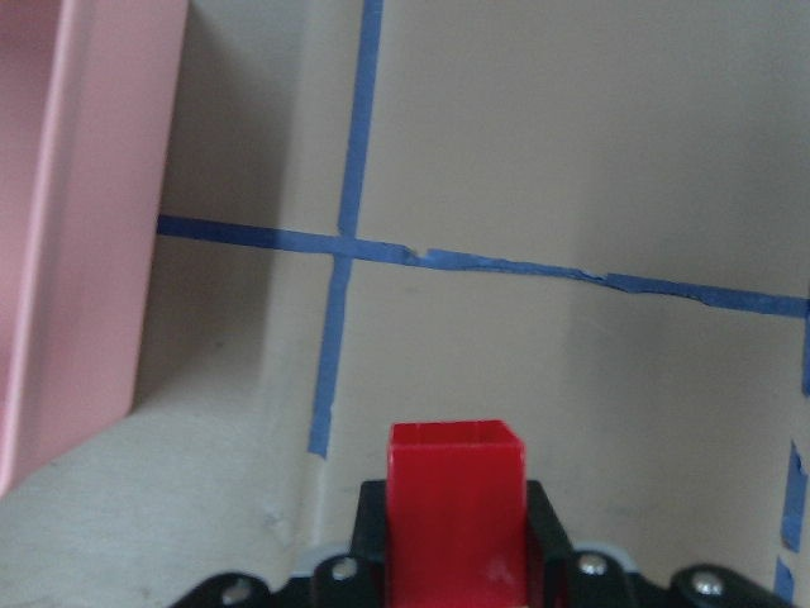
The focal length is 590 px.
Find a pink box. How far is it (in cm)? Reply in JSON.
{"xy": [89, 66], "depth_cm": 20.6}
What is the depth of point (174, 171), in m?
0.295
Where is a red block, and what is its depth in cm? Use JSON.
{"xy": [457, 474], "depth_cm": 13.6}
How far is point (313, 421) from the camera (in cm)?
29.4
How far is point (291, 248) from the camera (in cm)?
29.4
